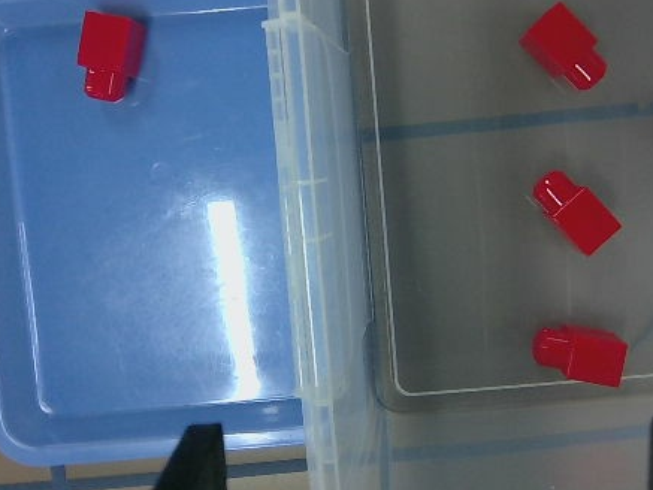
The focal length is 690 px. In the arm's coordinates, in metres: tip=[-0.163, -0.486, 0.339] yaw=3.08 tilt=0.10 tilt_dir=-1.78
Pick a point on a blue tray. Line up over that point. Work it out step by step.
Blue tray: pixel (124, 254)
Going straight down, the gripper lands at: (393, 259)
Error right in the image ≈ -0.195 m
Error up in the image ≈ 0.007 m
Image right, in the arm's axes = (cos(yaw), sin(yaw)) = (cos(3.08), sin(3.08)) = (-0.998, 0.062)
Image up, in the arm's axes = (-sin(yaw), cos(yaw)) = (-0.062, -0.998)
Move = error right × image right + error up × image up = -0.195 × (-0.998, 0.062) + 0.007 × (-0.062, -0.998) = (0.194, -0.019) m
Target = tip + move = (-0.163, -0.486) + (0.194, -0.019) = (0.031, -0.505) m
Length of the move = √(0.194² + (-0.019)²) = 0.195 m
Lined up before moving (within 0.02 m)? 0.195 ≥ 0.02, so no
